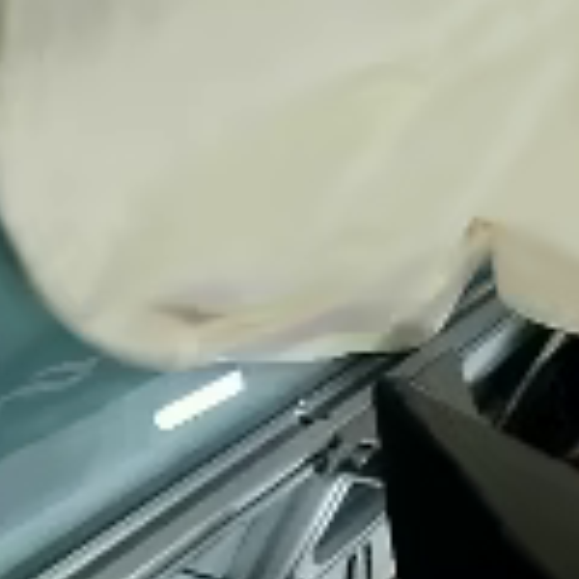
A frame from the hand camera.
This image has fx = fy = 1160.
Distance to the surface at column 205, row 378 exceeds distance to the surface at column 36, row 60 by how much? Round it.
0.14 m
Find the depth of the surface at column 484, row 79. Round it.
0.30 m
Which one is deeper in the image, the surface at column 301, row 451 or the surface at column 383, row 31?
The surface at column 301, row 451
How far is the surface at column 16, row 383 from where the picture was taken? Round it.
0.22 m
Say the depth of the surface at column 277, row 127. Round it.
0.23 m
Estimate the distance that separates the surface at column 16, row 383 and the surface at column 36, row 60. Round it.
0.08 m
